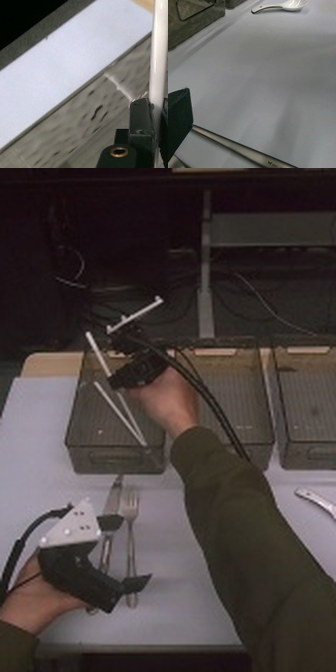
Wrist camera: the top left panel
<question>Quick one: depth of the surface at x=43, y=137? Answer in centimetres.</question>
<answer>Approx. 18.6 cm</answer>
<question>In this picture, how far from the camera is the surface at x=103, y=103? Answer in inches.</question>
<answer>Approx. 8.1 in</answer>
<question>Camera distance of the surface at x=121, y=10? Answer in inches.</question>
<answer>Approx. 12.3 in</answer>
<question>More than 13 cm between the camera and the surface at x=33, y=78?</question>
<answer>Yes</answer>
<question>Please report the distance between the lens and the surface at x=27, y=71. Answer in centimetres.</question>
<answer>Approx. 30.8 cm</answer>
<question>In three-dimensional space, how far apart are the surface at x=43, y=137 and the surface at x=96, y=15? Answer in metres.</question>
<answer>Approx. 0.199 m</answer>
